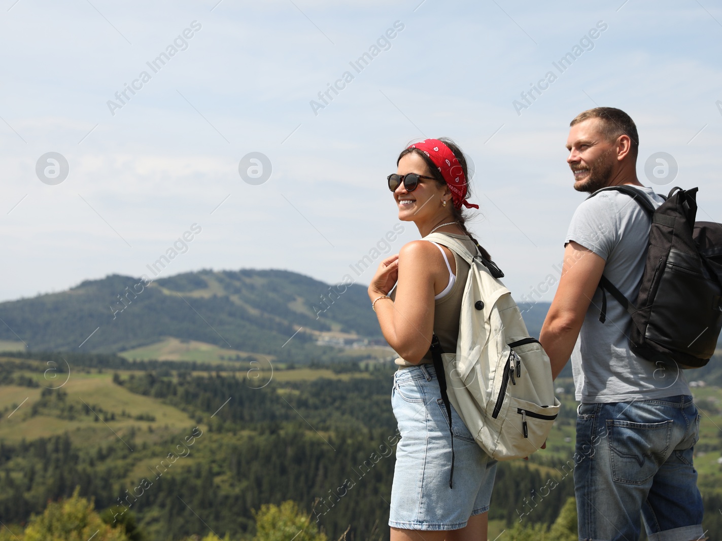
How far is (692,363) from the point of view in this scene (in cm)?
263

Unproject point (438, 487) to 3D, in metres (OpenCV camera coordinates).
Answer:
(0.29, 0.83, 2.37)

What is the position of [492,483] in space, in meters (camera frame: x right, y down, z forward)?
(0.58, 0.94, 2.76)

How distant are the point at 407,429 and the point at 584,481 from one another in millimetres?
850

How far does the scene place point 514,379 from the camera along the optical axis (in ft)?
7.93

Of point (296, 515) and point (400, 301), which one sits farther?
point (296, 515)

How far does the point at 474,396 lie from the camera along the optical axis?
243cm

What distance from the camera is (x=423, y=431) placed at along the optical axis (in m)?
2.43

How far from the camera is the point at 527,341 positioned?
2.49 m

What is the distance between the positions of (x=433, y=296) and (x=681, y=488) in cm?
142

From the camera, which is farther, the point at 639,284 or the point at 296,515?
the point at 296,515

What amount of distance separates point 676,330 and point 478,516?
3.67 feet

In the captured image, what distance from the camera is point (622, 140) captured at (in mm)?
2882

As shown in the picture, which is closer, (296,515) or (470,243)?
(470,243)

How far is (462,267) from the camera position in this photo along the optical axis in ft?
8.33

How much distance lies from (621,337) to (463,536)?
42.3 inches

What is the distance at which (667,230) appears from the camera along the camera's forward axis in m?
2.62

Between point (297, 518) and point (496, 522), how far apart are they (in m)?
62.0

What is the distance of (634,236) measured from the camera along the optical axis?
8.84ft

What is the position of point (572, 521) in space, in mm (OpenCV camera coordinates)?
(17374, 20650, 51289)

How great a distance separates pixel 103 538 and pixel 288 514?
11.5 m
